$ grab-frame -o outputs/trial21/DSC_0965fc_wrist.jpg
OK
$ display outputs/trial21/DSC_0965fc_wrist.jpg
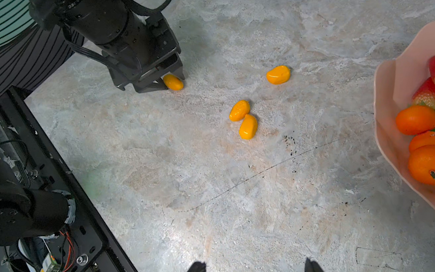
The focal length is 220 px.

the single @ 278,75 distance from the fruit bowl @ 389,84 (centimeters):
15.7
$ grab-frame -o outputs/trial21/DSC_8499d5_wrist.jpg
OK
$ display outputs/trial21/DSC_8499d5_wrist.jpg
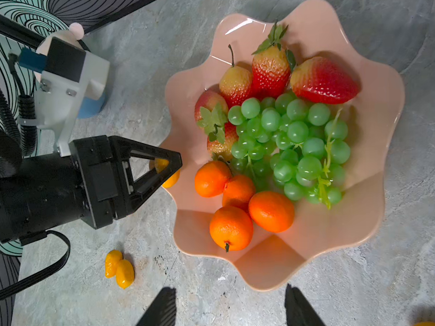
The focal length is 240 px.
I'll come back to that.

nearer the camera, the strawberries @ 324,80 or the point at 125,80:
strawberries @ 324,80
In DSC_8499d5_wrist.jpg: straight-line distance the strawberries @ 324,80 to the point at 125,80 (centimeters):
38.7
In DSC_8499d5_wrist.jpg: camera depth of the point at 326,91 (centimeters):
19.3
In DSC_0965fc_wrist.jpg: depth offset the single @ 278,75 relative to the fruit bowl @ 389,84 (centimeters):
8.6
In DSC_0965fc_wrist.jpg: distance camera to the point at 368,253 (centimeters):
25.4
